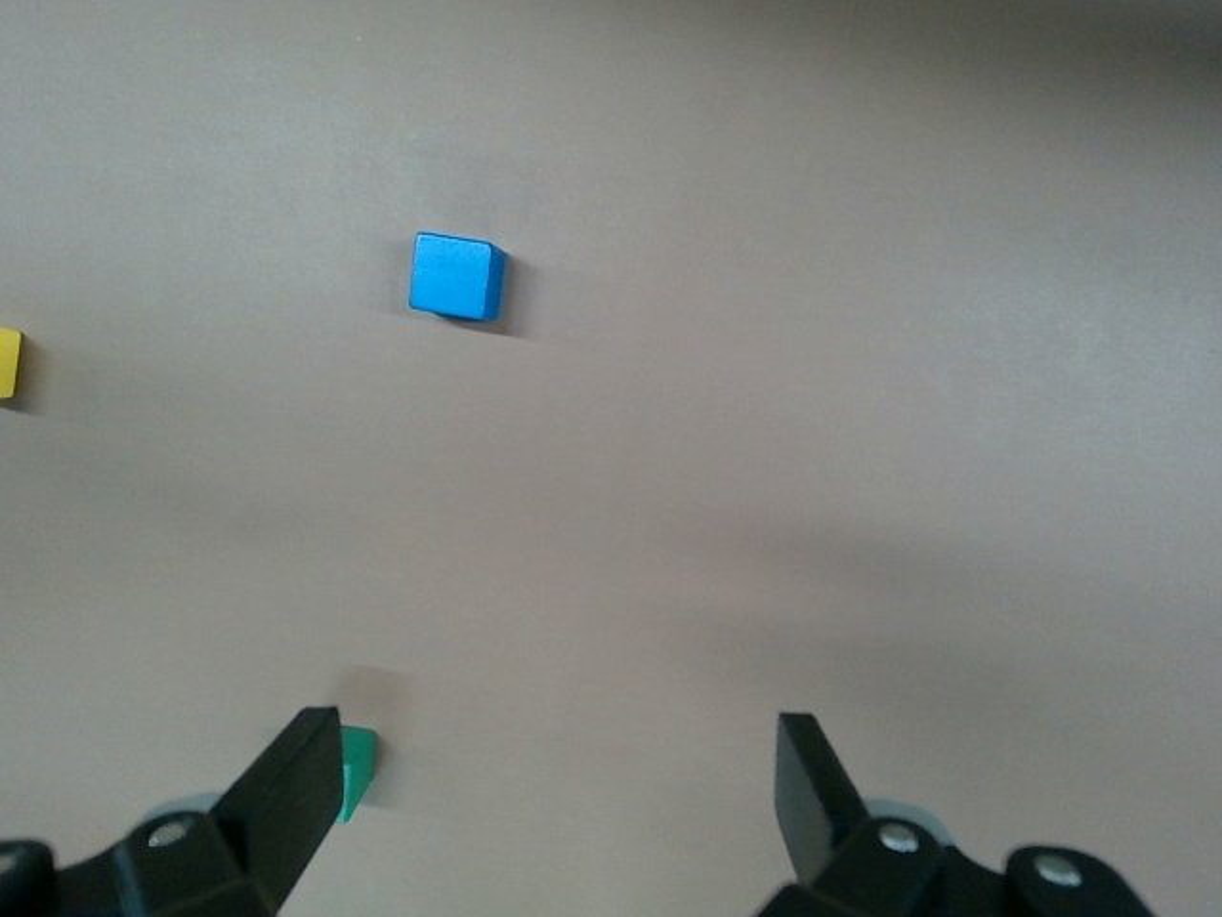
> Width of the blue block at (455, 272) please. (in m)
0.056 m
